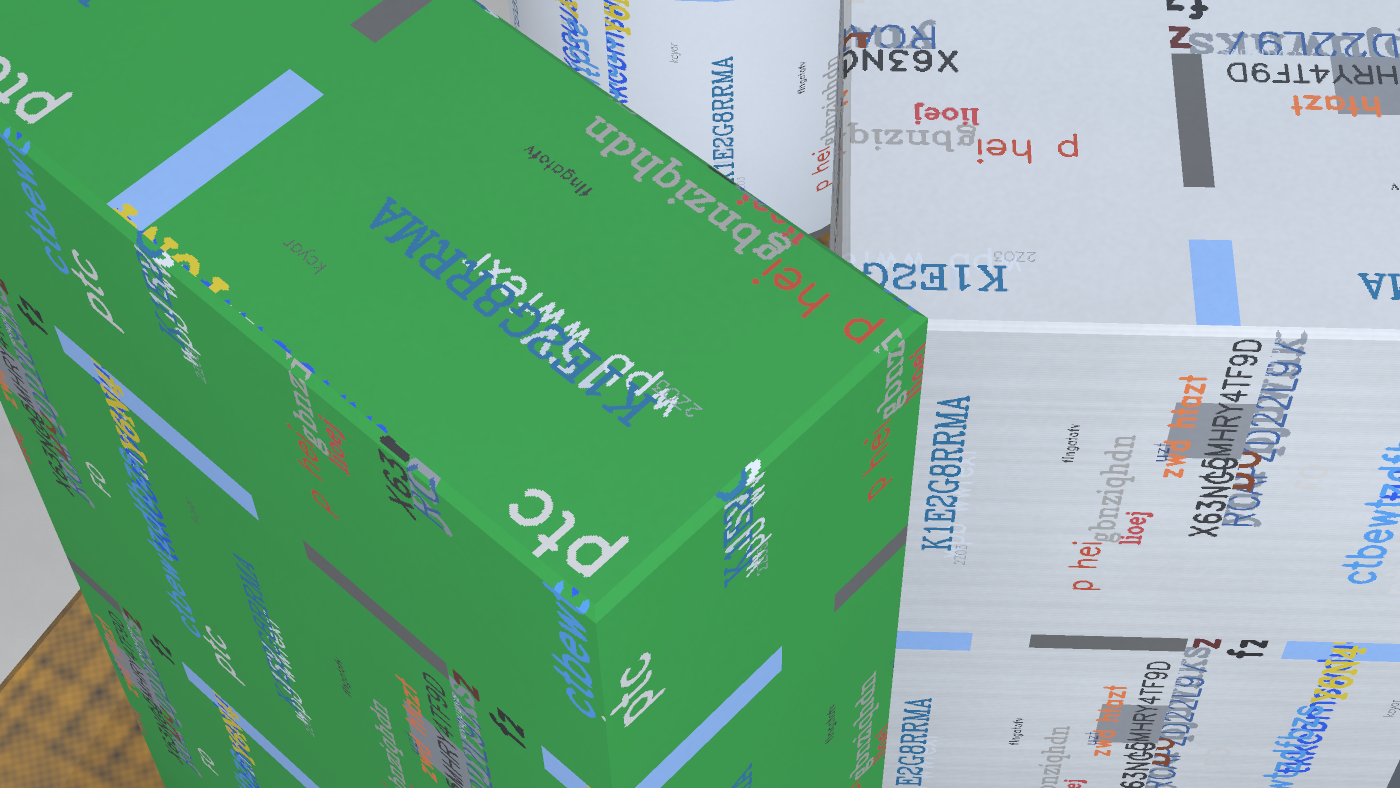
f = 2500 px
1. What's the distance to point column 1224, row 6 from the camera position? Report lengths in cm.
It's roughly 27.0cm from the lens.
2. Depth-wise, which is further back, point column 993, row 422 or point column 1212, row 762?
Point column 1212, row 762.
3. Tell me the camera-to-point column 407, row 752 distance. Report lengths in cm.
Around 24.1cm.
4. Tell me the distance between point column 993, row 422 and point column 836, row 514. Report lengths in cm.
Approximately 5.8cm.
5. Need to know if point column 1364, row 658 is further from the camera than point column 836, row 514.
yes
